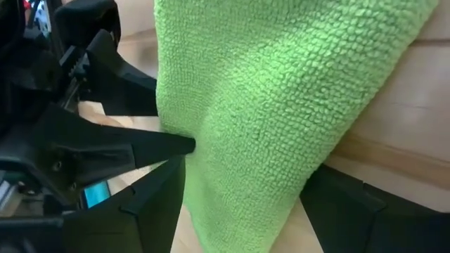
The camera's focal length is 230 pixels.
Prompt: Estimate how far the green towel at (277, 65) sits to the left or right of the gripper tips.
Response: right 1.0 centimeters

